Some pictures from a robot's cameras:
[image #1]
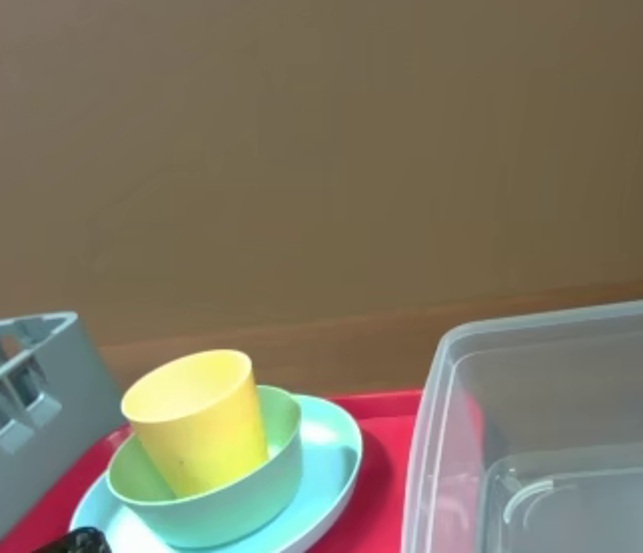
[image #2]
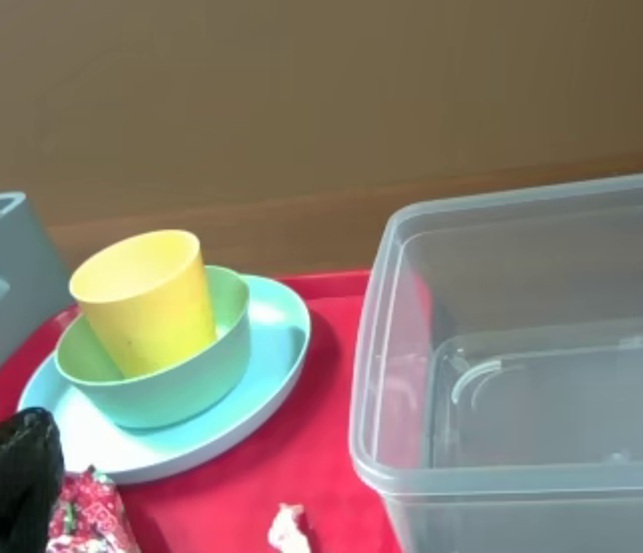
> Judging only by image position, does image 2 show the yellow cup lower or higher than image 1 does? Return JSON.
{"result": "higher"}
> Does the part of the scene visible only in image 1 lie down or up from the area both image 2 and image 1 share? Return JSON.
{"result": "up"}
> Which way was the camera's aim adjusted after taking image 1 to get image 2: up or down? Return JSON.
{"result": "down"}
